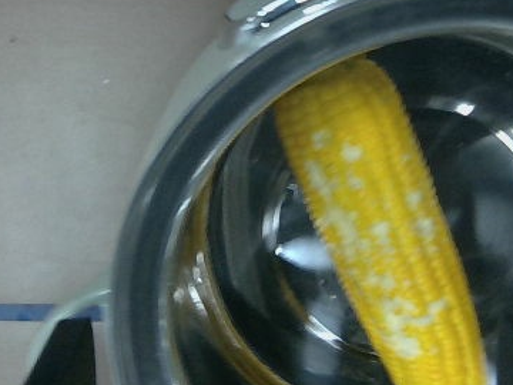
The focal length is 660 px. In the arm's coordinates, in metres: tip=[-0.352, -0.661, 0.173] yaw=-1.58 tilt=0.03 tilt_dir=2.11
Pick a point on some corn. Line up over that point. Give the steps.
Corn: at (354, 156)
Going straight down, the gripper lands at: (277, 178)
Error right in the image: about 0.028 m
Error up in the image: about 0.021 m
Image right, in the arm's axes = (cos(yaw), sin(yaw)) = (cos(-1.58), sin(-1.58)) = (-0.009, -1.000)
Image up, in the arm's axes = (-sin(yaw), cos(yaw)) = (1.000, -0.009)
Move = error right * image right + error up * image up = 0.028 * (-0.009, -1.000) + 0.021 * (1.000, -0.009) = (0.021, -0.028) m
Goal = tip + move = (-0.352, -0.661) + (0.021, -0.028) = (-0.331, -0.689) m
Distance to move = sqrt(0.021^2 + (-0.028)^2) = 0.035 m
Lined up before moving (within 0.02 m)? 0.035 >= 0.02, so no
